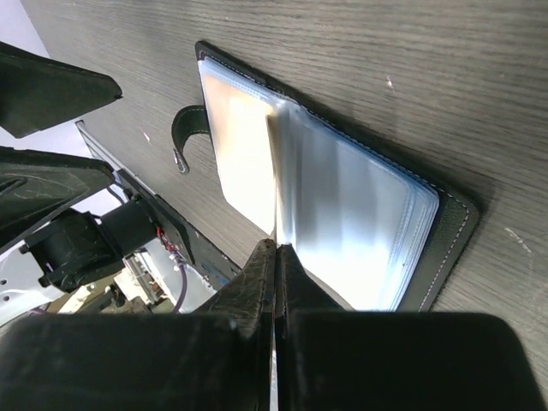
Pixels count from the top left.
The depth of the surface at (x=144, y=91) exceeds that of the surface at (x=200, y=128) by eight centimetres.
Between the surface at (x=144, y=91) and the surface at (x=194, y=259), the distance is twenty-four centimetres.
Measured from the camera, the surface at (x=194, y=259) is forty-seven centimetres away.
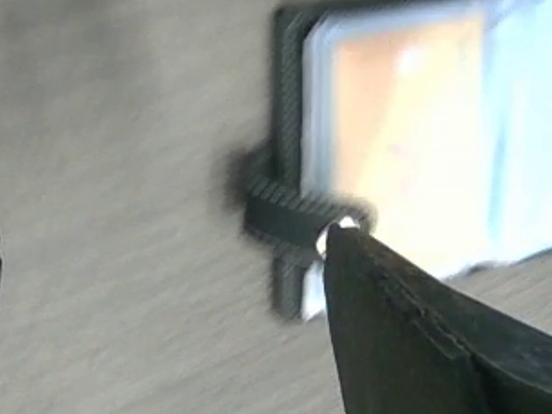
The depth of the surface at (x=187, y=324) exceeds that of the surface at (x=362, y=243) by twelve centimetres.
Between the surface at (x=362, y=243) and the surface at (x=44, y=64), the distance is eleven centimetres.
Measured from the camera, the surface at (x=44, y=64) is nineteen centimetres away.
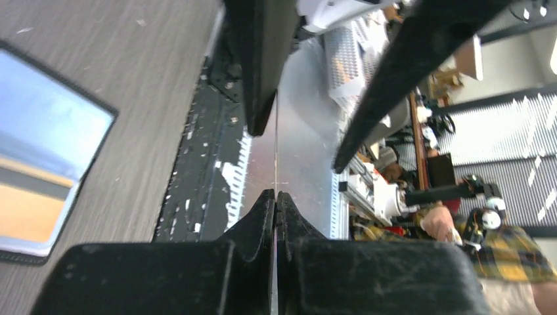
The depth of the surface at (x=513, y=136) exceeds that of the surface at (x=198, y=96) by three hundred eight centimetres.
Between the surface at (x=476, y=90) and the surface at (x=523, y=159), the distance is one hundred eleven centimetres.
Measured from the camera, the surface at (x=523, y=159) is three hundred thirty-four centimetres away.
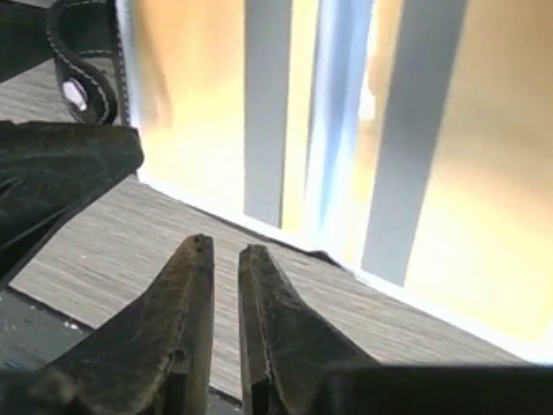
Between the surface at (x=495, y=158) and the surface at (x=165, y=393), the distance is ten centimetres.
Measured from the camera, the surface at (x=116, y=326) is ten centimetres away.
